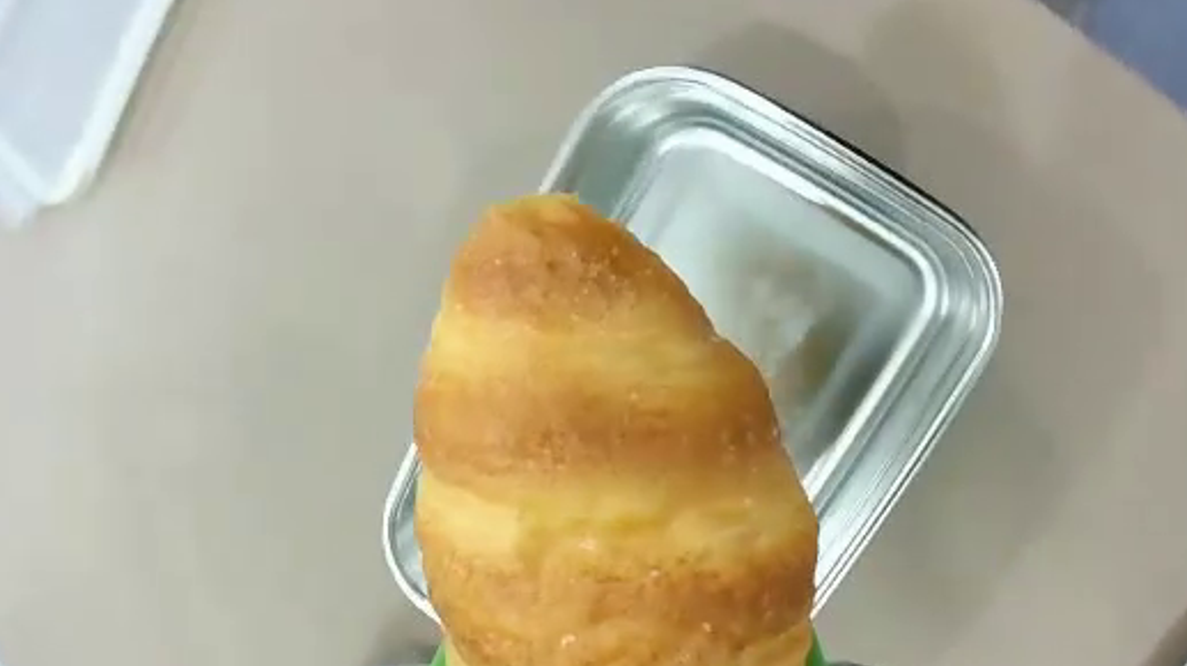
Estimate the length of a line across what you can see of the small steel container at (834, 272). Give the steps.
Real size ≈ 12.3 cm
Opposite edges: (666, 69), (922, 461)
Apparent size = √((922 - 666)² + (461 - 69)²) = 468 px
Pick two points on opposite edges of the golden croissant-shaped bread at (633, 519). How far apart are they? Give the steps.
Real size ≈ 4.9 cm
Opposite edges: (424, 566), (799, 482)
Apparent size = √((799 - 424)² + (566 - 482)²) = 384 px
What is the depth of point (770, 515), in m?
0.10
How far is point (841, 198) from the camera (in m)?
0.25
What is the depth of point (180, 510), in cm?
34.5
